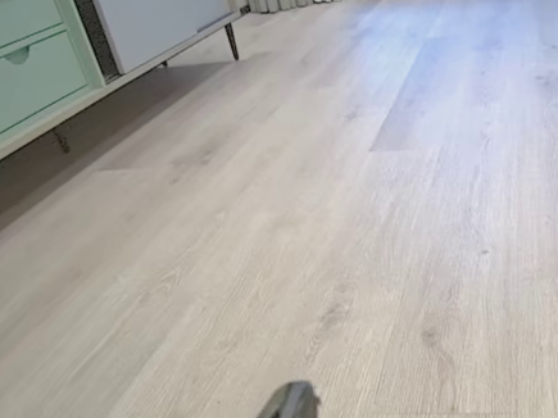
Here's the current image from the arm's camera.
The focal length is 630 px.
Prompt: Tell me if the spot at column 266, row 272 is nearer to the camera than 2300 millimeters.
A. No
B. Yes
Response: B. Yes

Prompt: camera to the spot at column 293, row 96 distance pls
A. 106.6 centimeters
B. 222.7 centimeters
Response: B. 222.7 centimeters

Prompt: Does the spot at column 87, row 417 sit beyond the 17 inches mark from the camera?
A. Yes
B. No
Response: A. Yes

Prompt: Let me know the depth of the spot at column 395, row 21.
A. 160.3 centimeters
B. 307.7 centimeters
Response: B. 307.7 centimeters

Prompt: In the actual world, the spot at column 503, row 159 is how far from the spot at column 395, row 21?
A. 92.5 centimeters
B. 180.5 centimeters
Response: B. 180.5 centimeters

